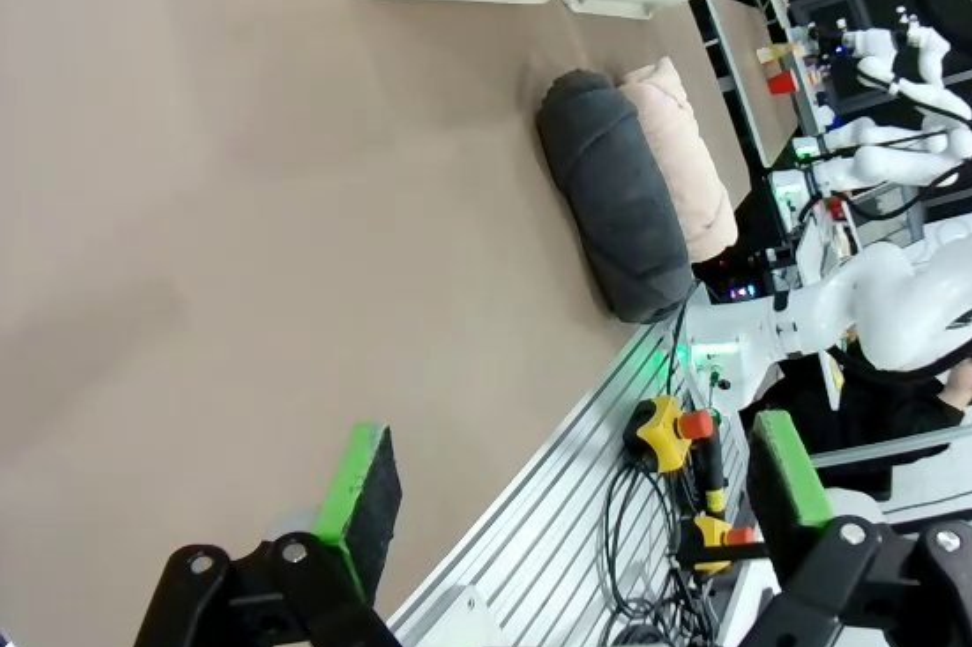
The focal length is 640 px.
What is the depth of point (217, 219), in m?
0.250
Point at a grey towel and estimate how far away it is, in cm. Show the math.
Position in the image: (614, 194)
Opposite edges: (571, 214), (664, 176)
Span in pixels = √((664 − 571)² + (214 − 176)²) = 100 px
Physical span ≈ 8.1 cm
Distance = focal length × physical span / span in pixels = 640 × 8.1 / 100 = 51.8 cm
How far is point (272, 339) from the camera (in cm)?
26.1
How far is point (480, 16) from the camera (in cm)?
47.2
